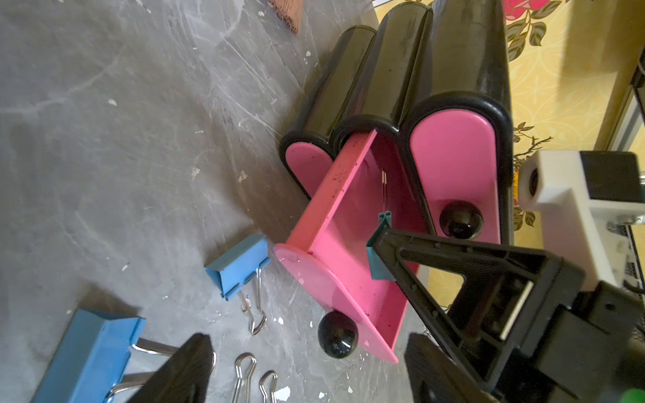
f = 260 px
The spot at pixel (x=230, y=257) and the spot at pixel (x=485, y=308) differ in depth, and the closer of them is the spot at pixel (x=485, y=308).
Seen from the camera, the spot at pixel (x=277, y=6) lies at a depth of 26 centimetres.
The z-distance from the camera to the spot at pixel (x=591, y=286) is 13 centimetres.
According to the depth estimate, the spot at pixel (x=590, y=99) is 58 centimetres from the camera.
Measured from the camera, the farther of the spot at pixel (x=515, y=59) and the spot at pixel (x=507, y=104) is the spot at pixel (x=515, y=59).
